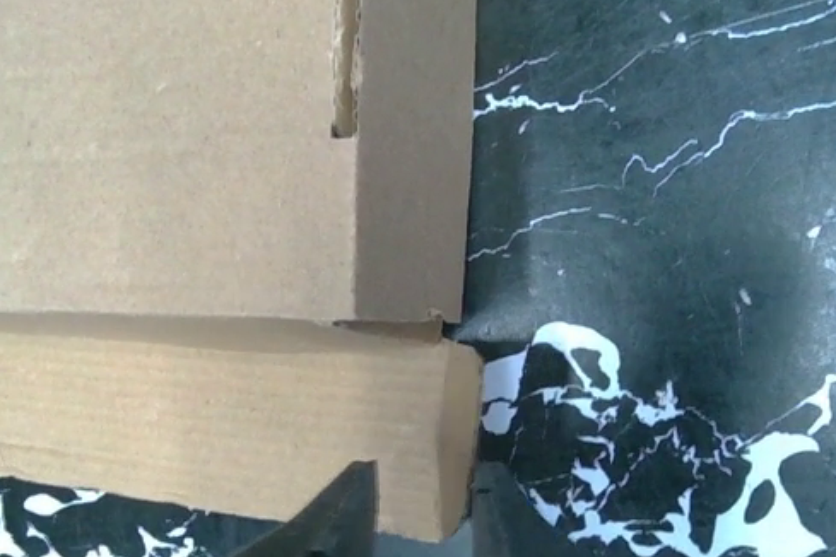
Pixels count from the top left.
Teleop check — nudging the hand 0.016 metres forward, would it still be short of the cardboard near (x=214, y=429)? True or false? -> true
Gripper needs to go left or right to reach the cardboard near (x=214, y=429)? -> left
